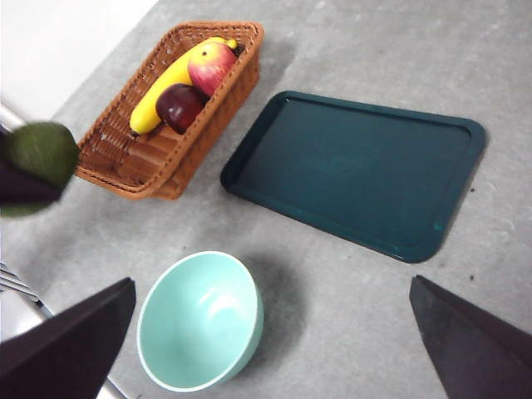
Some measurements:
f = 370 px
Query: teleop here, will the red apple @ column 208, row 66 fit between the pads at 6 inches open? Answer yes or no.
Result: yes
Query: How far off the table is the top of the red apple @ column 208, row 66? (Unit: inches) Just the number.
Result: 3.1
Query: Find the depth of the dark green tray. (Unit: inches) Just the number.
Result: 15.0
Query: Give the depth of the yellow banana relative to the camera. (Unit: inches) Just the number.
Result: 20.9
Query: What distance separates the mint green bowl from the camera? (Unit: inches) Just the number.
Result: 15.1
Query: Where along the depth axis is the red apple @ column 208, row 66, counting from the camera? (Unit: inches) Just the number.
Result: 19.4
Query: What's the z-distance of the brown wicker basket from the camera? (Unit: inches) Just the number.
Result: 20.8
